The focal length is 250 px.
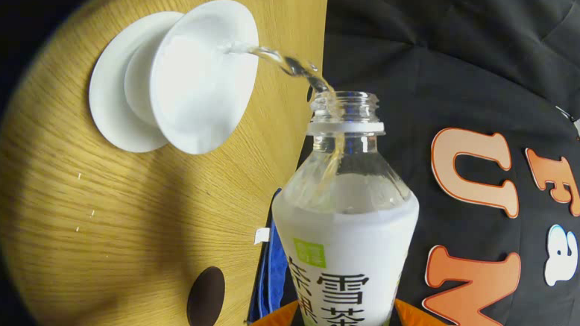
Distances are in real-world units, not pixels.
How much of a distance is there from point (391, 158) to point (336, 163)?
0.581 m

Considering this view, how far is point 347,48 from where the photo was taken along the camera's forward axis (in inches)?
30.67

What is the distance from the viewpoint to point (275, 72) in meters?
0.379

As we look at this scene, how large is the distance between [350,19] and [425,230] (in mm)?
824

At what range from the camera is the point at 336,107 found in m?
0.086

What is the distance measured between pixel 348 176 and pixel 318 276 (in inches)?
1.69

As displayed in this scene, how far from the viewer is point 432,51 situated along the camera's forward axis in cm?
75.0

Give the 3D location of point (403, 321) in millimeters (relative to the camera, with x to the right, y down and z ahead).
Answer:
(54, 92, 87)

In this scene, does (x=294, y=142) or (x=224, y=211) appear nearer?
(x=224, y=211)

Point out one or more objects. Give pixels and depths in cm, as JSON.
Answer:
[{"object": "bottle", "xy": [346, 251], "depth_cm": 7.1}]

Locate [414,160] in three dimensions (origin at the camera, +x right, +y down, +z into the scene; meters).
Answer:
(0.334, -0.017, 0.595)

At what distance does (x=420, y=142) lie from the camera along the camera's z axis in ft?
2.022

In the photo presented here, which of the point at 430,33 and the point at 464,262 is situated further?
the point at 430,33

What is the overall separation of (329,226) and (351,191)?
1.6 centimetres

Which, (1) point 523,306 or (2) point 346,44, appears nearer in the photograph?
(1) point 523,306

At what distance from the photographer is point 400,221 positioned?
7.1 centimetres

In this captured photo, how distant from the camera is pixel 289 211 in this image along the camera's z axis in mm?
80

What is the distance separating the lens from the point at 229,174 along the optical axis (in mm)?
296
